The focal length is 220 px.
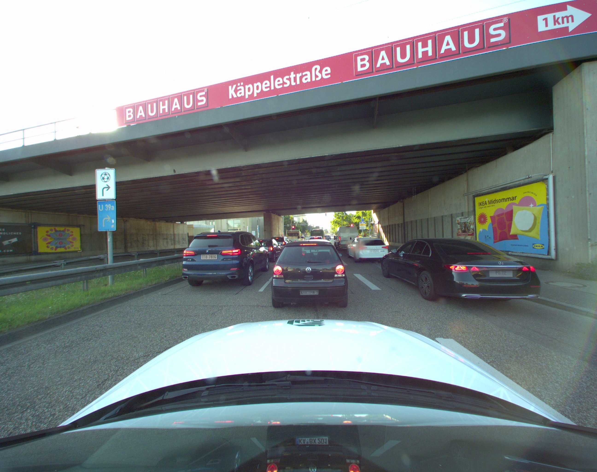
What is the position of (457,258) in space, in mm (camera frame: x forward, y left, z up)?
(4615, -3198, -494)

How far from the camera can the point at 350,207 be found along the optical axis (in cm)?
3132

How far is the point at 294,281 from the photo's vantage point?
4.50 metres

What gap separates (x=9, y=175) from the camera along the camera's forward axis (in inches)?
613

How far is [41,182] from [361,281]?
70.1 ft

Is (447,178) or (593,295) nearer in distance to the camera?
(593,295)

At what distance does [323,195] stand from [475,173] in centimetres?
1140

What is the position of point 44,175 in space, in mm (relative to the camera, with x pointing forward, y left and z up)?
(14778, 17085, 3869)

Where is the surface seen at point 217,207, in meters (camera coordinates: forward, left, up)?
(24.75, 9.45, 2.98)

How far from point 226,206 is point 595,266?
24.6 meters

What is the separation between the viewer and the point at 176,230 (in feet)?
133

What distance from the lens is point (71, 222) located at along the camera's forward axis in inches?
941

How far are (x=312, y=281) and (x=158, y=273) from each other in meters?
7.26

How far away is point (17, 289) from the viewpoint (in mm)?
4000

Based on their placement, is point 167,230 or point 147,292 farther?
point 167,230

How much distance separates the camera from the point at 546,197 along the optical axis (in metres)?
7.45

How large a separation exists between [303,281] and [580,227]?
337 inches

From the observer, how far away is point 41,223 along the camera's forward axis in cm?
2130

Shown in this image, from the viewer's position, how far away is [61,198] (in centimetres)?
1684

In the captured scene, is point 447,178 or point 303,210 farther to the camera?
point 303,210

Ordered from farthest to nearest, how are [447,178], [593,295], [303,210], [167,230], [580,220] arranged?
[167,230] → [303,210] → [447,178] → [580,220] → [593,295]

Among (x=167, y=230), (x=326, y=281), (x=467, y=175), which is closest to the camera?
(x=326, y=281)

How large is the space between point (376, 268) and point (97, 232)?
105ft
